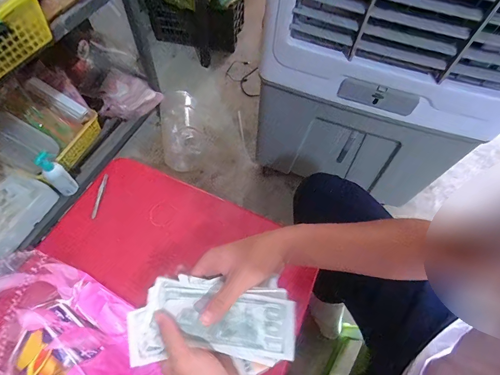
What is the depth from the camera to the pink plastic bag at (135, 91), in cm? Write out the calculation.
Edges: (100, 95), (163, 95)
True span parallel to the image plane ~ 23.3 cm
Span in the image = 163 - 100 = 63 px
Focal length ~ 300 px
Depth = focal length * true span / span in the image = 300 * 23.3 / 63 = 111.0 cm
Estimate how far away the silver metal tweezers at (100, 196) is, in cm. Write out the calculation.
Edges: (106, 173), (92, 219)
True span parallel to the image plane ~ 8.5 cm
Span in the image = sqrt((106 - 92)**2 + (219 - 173)**2) = 48 px
Depth = focal length * true span / span in the image = 300 * 8.5 / 48 = 53.1 cm
